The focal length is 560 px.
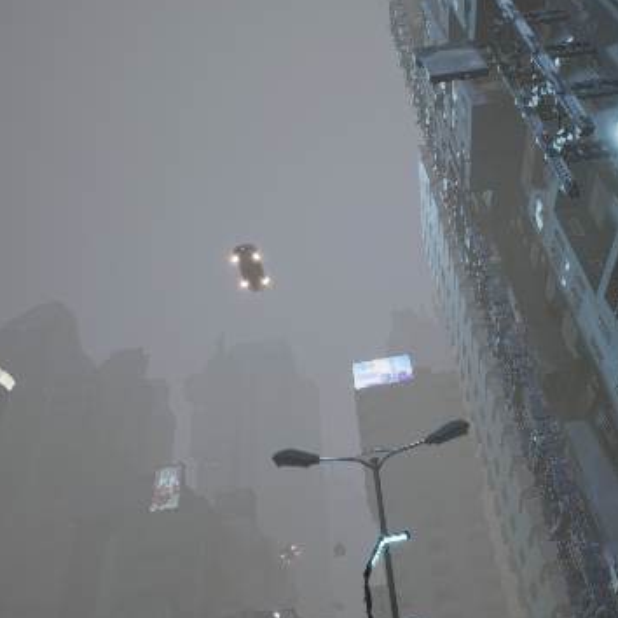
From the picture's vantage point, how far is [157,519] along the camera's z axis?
8329 centimetres

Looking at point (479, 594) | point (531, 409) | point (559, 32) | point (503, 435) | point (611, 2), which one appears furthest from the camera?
point (479, 594)

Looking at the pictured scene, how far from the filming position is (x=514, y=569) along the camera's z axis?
54.6 metres

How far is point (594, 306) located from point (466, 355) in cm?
3959

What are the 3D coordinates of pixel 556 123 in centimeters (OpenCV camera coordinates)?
(1277, -951, 2692)

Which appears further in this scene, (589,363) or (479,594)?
(479,594)

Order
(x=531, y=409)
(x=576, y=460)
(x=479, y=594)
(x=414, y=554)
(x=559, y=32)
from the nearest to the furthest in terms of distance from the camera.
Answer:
1. (x=559, y=32)
2. (x=576, y=460)
3. (x=531, y=409)
4. (x=479, y=594)
5. (x=414, y=554)

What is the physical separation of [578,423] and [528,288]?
917cm

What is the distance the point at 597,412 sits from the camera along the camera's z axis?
82.9 ft

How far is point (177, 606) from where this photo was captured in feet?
242

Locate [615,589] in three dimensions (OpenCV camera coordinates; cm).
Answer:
(1359, 1239, 2247)

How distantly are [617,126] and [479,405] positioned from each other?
4449cm

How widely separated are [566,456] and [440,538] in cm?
5167

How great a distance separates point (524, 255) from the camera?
3369 cm

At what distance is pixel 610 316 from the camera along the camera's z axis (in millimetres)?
22290

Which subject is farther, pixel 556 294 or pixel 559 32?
pixel 556 294

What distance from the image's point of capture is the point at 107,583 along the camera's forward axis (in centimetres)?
8207

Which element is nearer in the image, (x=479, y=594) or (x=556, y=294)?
(x=556, y=294)

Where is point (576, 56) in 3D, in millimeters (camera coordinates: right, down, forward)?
(11313, -10560, 21907)

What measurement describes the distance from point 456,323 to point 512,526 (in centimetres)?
2478

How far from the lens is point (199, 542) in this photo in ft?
262

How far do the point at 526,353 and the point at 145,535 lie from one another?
223 feet

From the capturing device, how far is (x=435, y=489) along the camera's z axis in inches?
3030
